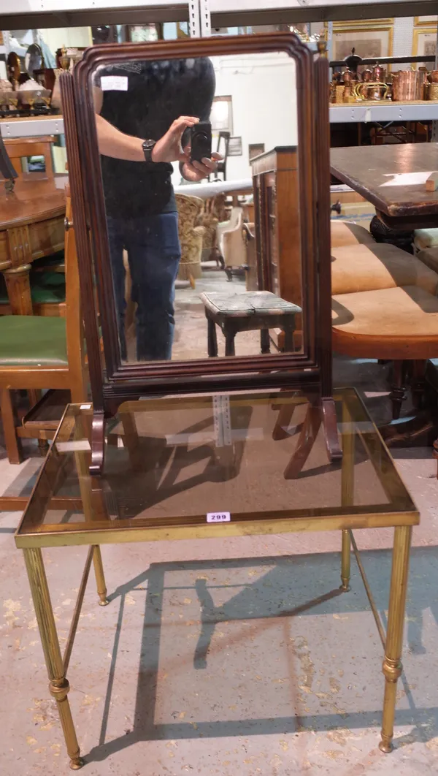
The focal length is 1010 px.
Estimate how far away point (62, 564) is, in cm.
208.5
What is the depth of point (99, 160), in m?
1.524
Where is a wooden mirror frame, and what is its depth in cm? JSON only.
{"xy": [100, 265], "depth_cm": 157.8}
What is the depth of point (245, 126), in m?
1.545
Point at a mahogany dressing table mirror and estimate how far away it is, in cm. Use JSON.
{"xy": [150, 222], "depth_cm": 159.3}
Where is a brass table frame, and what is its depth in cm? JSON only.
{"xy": [226, 529], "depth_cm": 147.7}
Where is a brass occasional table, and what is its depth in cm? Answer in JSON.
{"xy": [214, 497], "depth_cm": 154.3}
